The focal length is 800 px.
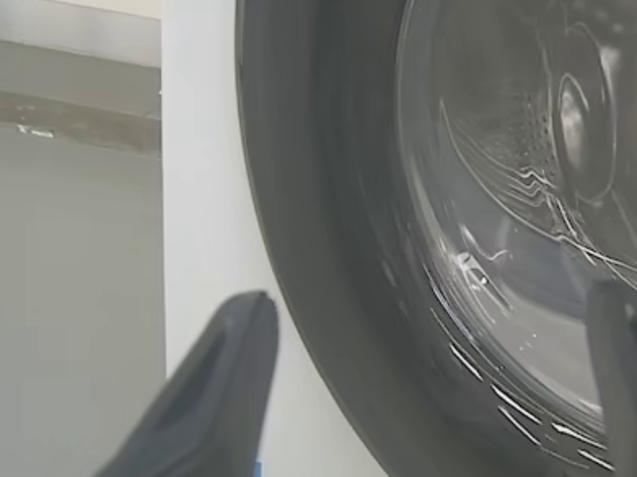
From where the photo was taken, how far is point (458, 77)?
1.559 feet

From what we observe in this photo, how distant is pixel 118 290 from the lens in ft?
3.558

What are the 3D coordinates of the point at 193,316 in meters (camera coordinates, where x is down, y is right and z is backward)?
(0.054, -0.083, -0.574)

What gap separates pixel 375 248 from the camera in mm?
495

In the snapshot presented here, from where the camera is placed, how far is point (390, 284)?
0.500 metres

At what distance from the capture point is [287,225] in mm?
494

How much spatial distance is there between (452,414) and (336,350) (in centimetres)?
8.4

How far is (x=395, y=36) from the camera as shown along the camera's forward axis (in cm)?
45.5

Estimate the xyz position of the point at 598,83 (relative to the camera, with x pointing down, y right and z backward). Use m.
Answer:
(-0.095, 0.172, -0.473)

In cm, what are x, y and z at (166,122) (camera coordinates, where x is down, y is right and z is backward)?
(-7.1, -9.1, -51.8)

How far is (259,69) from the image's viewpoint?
45.7 cm

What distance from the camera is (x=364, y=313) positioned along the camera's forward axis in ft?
1.660

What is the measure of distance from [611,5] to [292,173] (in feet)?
0.694

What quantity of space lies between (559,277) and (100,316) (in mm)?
669

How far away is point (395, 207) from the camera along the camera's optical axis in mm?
493

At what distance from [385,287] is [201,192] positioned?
5.24 inches
